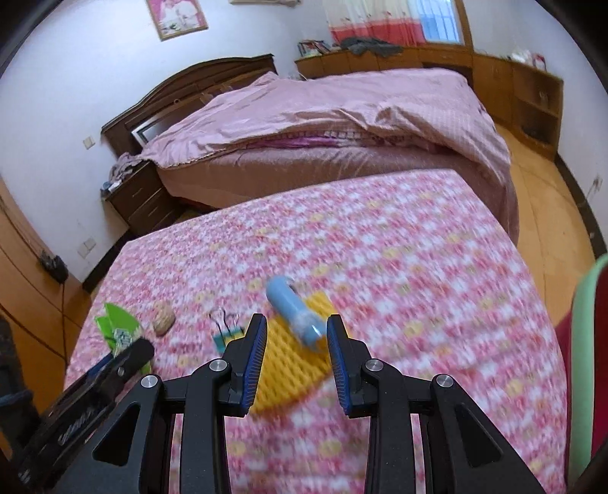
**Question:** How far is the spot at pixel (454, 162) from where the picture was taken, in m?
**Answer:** 0.43 metres

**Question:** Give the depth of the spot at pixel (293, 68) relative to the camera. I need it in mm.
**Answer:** 2405 millimetres

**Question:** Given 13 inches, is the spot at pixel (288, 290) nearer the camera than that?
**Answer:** Yep

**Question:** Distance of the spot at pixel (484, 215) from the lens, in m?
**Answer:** 0.18 metres

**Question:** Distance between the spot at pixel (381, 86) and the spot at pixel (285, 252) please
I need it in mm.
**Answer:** 1221 millimetres

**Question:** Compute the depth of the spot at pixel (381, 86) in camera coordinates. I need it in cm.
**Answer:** 92 centimetres

